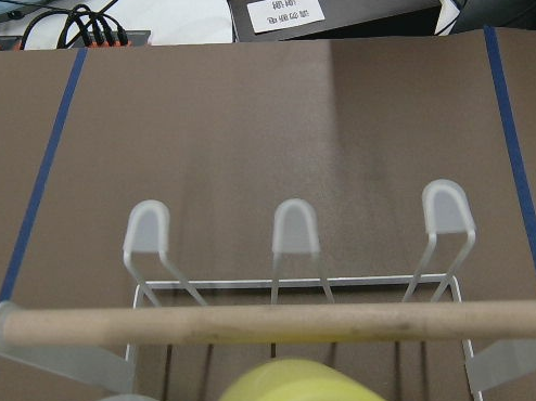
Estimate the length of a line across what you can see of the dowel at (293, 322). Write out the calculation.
Physical size ~ 1.3 cm
Opposite edges: (293, 305), (293, 341)
Size in the image = 341 - 305 = 36 px
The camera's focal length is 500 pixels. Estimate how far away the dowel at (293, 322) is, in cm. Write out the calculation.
Depth = focal length * physical size / size in the image = 500 * 1.3 / 36 = 18.1 cm
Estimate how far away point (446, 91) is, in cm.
44.5
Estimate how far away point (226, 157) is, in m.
0.429
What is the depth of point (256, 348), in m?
0.343
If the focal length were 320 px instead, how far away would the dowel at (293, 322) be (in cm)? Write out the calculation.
Depth = focal length * physical size / size in the image = 320 * 1.3 / 36 = 11.6 cm
